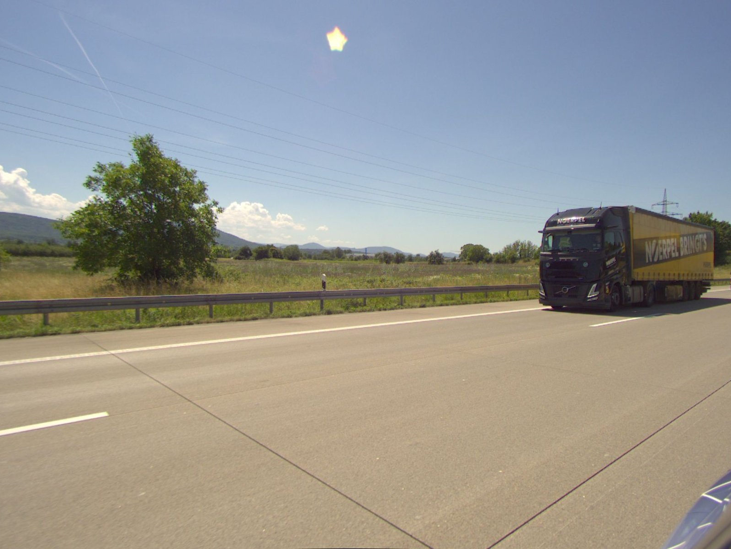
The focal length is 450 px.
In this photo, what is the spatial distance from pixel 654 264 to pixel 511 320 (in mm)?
10304

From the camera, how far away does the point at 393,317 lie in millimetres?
13830

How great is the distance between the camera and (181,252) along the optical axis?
78.9 ft

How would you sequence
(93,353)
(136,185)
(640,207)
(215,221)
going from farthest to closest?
(215,221)
(136,185)
(640,207)
(93,353)

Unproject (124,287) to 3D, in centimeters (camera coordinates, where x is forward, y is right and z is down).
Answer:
(2244, -1215, 63)

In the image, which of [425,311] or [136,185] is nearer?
[425,311]

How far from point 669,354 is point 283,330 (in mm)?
7721

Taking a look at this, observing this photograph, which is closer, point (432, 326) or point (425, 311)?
point (432, 326)

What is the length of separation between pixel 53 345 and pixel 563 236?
17.5 metres

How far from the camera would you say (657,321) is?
13065 millimetres

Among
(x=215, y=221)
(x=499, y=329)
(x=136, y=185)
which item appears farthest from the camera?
(x=215, y=221)

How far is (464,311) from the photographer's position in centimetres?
1588

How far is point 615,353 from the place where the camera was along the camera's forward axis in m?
8.13

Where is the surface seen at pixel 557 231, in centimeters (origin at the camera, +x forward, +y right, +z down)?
(1803, 753, -163)

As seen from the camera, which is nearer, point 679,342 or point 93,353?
point 93,353

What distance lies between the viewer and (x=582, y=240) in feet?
61.4

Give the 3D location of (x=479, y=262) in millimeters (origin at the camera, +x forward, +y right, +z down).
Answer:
(71220, 17630, -1714)

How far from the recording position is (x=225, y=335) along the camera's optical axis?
1001cm

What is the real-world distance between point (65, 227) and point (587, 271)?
23.4 metres

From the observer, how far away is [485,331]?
424 inches

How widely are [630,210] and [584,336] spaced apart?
999 cm

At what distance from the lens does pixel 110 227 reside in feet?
71.8

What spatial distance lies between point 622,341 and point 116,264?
66.9ft
